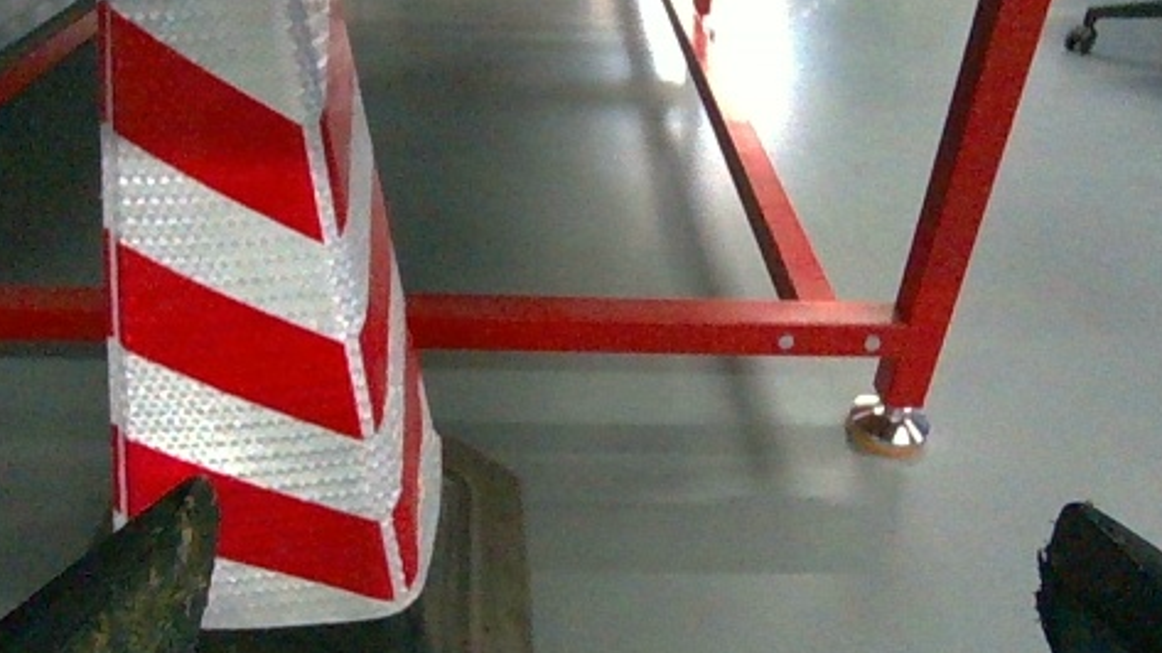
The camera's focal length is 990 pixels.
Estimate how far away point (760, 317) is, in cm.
93.3
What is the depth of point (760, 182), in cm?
120.9
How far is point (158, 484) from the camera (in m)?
0.617
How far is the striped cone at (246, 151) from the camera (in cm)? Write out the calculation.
Real span ≈ 15.9 cm
Endpoints: (104, 159), (369, 146)
Span in the image = √((369 − 104)² + (159 − 146)²) = 265 px
Distance from the camera = focal length × real span / span in the image = 990 × 15.9 / 265 = 59.4 cm
